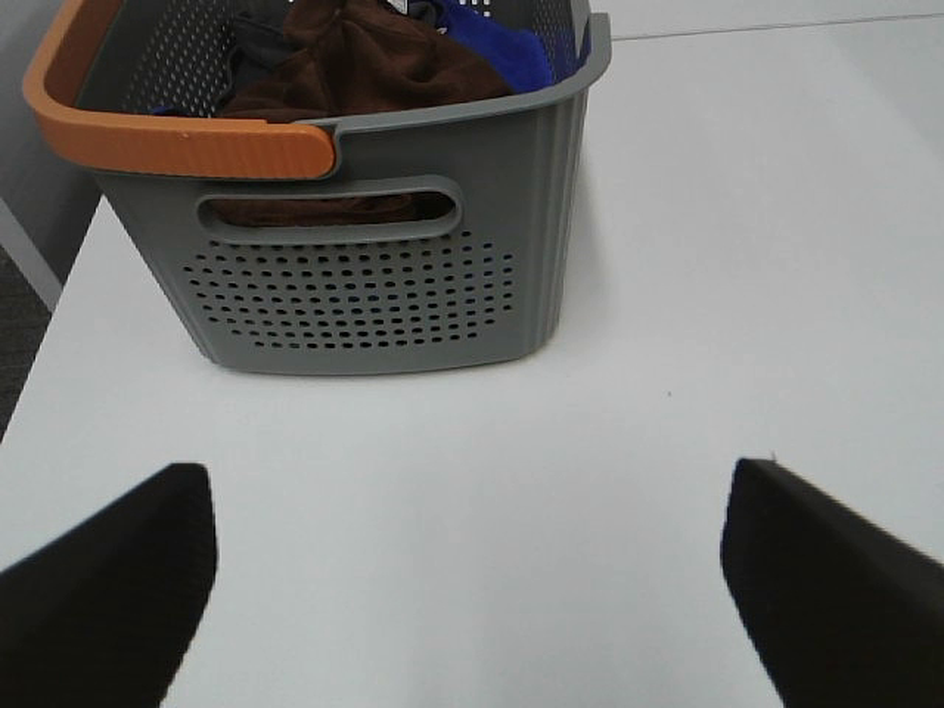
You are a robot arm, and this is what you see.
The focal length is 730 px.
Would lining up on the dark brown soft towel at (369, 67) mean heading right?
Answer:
No.
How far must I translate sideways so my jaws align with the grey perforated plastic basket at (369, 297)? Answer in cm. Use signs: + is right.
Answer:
-4.9
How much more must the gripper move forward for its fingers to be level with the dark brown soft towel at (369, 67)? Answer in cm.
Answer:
35.2
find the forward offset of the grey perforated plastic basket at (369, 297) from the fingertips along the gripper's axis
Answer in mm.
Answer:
262
